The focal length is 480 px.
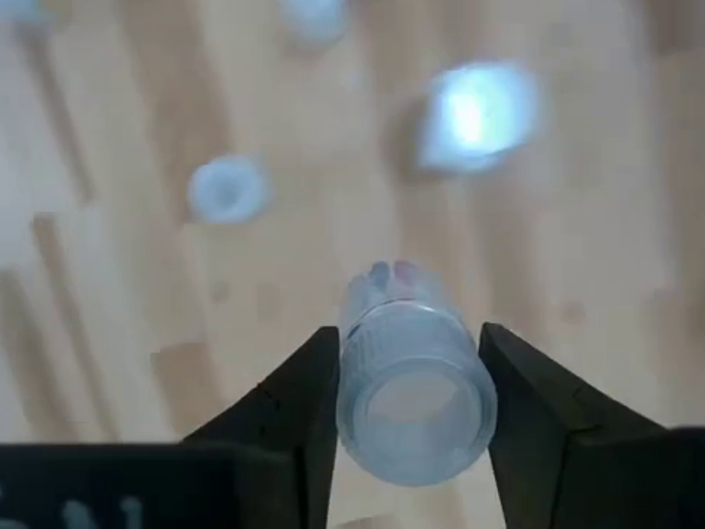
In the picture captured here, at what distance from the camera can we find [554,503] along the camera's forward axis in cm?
6.4

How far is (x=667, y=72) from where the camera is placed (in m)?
0.303

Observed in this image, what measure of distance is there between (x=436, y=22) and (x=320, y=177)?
11.6cm

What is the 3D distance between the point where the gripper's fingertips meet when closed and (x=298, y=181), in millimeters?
203

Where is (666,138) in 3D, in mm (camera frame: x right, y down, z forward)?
(206, -83, 310)

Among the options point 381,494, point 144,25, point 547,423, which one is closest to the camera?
point 547,423

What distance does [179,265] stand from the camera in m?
0.296

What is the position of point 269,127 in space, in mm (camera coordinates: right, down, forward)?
(-50, -83, 288)

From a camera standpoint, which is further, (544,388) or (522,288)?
(522,288)

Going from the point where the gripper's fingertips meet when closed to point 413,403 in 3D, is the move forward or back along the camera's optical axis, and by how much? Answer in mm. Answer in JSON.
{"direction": "back", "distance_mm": 25}

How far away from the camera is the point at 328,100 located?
289 mm

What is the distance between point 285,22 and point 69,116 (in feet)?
0.454

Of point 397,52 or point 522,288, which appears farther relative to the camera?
point 522,288

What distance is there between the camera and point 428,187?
30.2 centimetres

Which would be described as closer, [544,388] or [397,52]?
[544,388]

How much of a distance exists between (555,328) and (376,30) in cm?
22.6

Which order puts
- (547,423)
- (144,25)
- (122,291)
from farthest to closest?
1. (122,291)
2. (144,25)
3. (547,423)

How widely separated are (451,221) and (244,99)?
148mm

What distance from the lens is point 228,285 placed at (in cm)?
30.1

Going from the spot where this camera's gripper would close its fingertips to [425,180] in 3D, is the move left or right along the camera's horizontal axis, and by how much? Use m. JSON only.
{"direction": "right", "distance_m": 0.035}

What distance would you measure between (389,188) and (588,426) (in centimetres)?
24.8

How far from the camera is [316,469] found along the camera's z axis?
0.078 m

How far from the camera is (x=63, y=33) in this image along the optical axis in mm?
270

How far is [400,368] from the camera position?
0.083 m

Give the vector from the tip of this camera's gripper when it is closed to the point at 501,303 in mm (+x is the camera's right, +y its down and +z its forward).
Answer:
(89, 7, 209)

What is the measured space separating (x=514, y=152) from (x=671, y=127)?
0.108 metres

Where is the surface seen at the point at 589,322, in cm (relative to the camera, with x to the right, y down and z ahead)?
(16.3, 4.0, 32.6)
